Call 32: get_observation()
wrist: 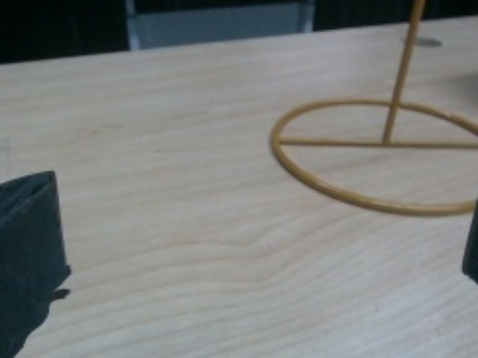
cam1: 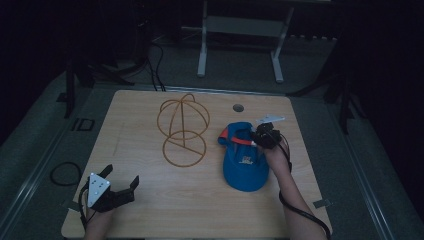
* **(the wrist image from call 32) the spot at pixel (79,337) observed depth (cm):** 16.5
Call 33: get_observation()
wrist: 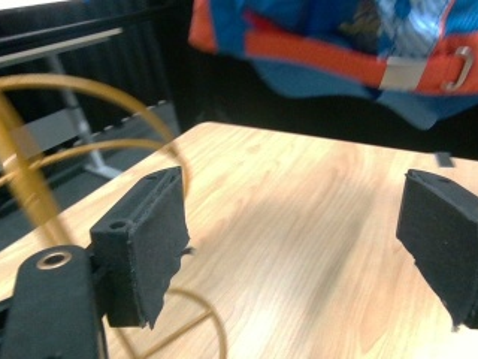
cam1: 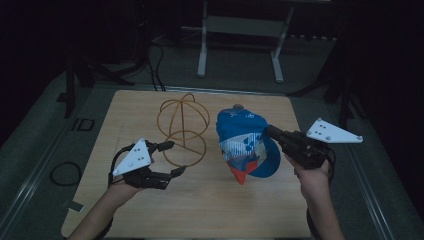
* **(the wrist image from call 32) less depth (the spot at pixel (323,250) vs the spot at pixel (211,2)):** spot at pixel (323,250)
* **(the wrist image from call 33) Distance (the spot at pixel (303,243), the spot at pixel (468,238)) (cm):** 33.3
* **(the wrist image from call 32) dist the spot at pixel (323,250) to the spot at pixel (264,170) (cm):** 8.0
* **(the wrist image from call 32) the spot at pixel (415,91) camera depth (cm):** 39.5
